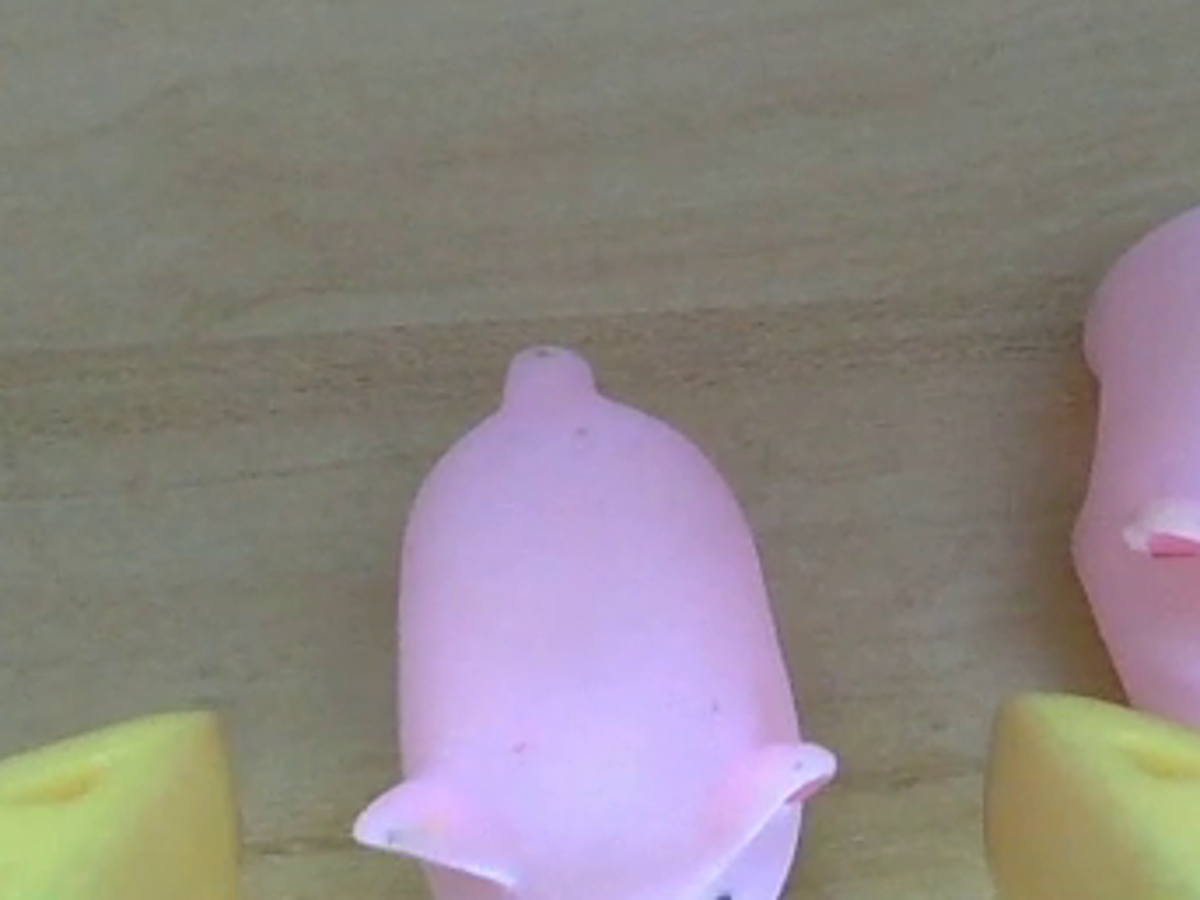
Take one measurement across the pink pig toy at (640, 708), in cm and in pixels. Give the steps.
Real span ≈ 3.0 cm
Edge pixels: (400, 667), (800, 736)
Apparent span = sqrt((800 - 400)^2 + (736 - 667)^2) = 406 px
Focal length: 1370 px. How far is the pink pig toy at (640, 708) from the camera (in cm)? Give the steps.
Distance from the camera = focal length * real span / apparent span = 1370 * 3.0 / 406 = 10.1 cm
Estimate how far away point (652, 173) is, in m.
0.140
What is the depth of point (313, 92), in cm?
14.6
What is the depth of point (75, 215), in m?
0.142
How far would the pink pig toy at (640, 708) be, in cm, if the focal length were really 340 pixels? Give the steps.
Distance from the camera = focal length * real span / apparent span = 340 * 3.0 / 406 = 2.5 cm
